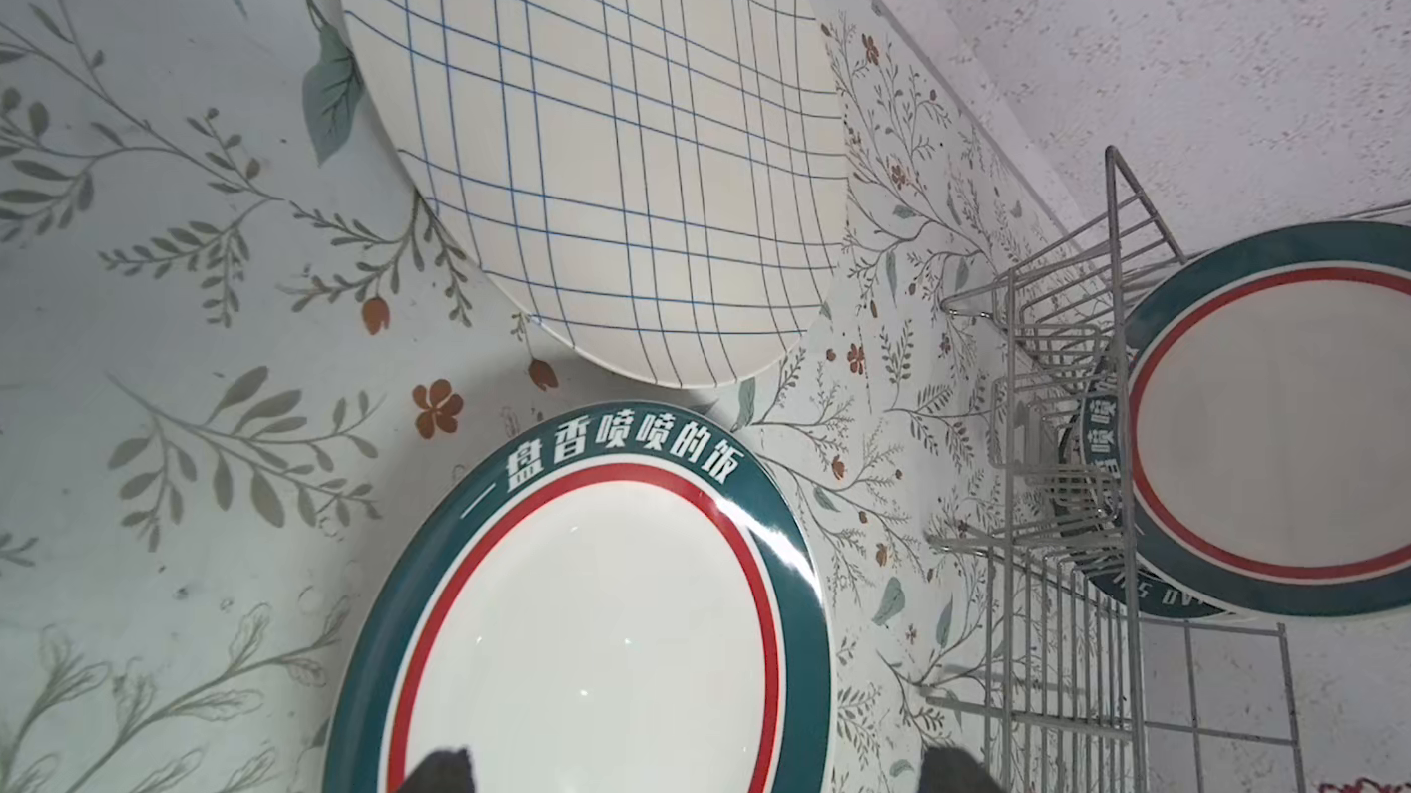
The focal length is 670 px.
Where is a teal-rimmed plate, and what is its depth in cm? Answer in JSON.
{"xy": [1362, 380], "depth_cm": 32.8}
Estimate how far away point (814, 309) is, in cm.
32.2
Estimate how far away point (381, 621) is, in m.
0.16
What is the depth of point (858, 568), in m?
0.34
